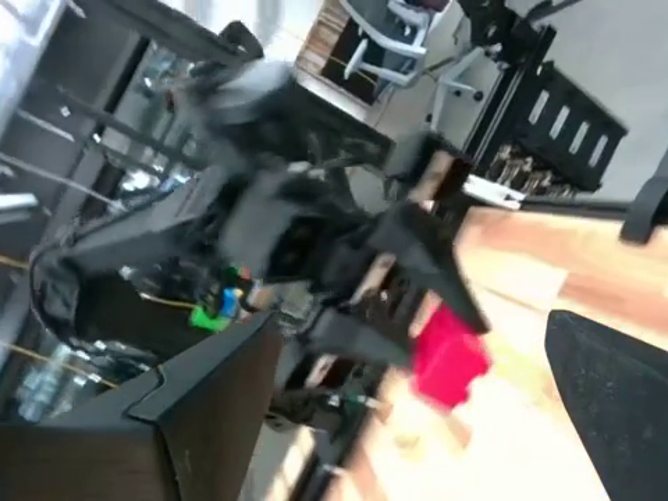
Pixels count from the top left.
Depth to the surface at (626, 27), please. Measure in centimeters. 191.5cm
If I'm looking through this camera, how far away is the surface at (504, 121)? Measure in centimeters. 66.0cm
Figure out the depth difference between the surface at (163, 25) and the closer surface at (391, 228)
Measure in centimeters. 28.5cm
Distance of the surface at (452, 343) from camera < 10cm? no
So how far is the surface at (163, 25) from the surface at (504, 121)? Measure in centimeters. 47.3cm
